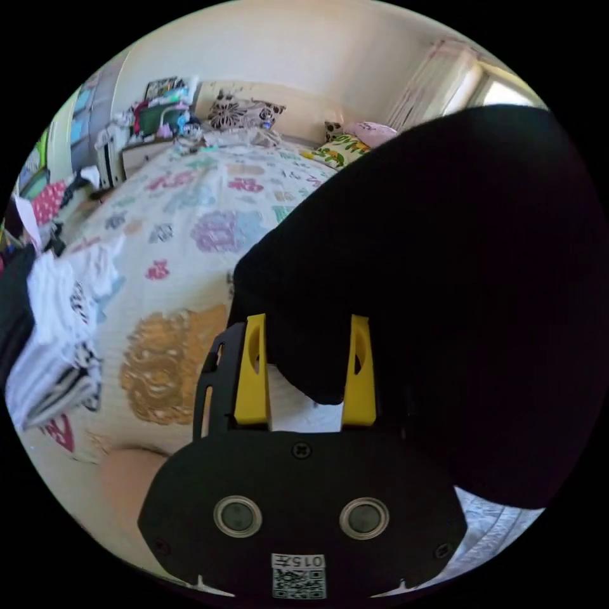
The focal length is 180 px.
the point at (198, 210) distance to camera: 18.5 in
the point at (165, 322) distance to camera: 11.4 in
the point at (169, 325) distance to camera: 11.4 in
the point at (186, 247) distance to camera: 15.4 in
